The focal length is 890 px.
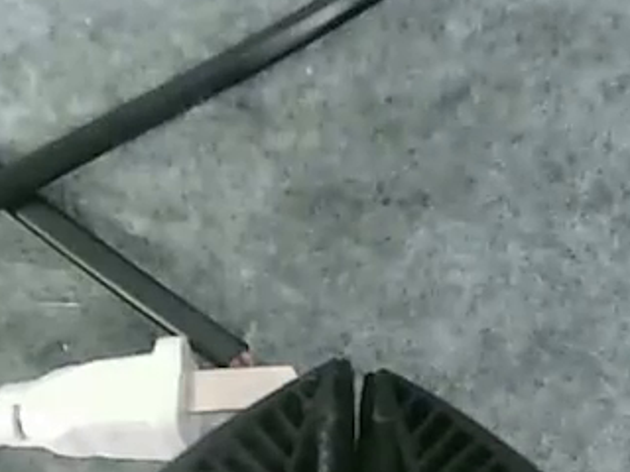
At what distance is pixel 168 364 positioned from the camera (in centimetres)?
12.5

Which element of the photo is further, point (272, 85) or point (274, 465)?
point (272, 85)

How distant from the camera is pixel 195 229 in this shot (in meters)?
0.14

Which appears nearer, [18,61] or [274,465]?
[274,465]

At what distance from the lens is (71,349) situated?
14.7 centimetres

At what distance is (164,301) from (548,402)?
2.49 inches

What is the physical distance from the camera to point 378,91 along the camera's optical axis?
143 millimetres

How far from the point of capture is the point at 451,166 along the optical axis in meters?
0.14

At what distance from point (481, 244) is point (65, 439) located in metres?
0.07

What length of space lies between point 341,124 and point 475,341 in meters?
0.04

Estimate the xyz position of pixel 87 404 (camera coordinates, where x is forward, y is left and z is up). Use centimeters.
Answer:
(12.6, 3.1, -2.3)

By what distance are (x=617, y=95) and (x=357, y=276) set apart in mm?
51

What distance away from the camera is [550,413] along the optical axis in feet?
0.46

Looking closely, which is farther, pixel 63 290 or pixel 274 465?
pixel 63 290

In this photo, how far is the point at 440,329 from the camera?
14.2cm

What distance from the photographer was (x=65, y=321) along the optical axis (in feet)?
0.48

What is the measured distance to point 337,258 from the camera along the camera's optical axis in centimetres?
14.3

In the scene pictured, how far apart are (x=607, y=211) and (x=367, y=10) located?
50mm

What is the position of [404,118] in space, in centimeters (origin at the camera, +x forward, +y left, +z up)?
(14.2, -1.4, 1.9)

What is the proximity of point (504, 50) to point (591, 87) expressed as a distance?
0.01 m

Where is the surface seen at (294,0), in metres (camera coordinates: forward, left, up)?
(0.144, 0.003, 0.037)
